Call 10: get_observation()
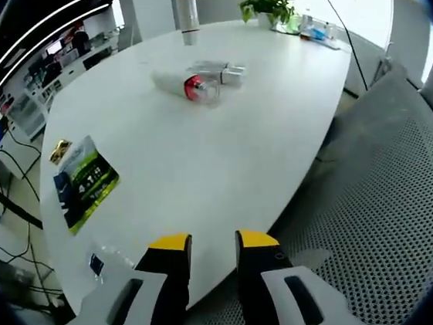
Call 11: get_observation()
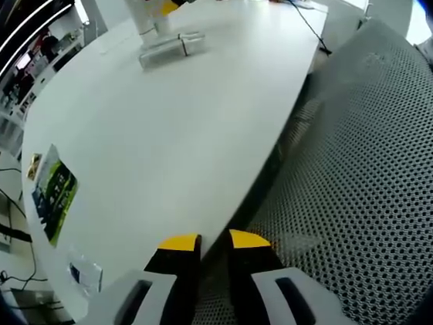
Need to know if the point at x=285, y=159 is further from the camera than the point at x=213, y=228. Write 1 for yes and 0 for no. 1
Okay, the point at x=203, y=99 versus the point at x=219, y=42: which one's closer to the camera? The point at x=203, y=99
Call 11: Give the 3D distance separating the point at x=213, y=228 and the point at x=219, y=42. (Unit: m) 0.314 metres
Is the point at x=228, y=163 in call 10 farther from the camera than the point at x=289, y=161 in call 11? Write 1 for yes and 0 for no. 1
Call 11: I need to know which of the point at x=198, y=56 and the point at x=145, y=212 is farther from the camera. The point at x=198, y=56
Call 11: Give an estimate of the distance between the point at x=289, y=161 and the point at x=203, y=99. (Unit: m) 0.121 metres
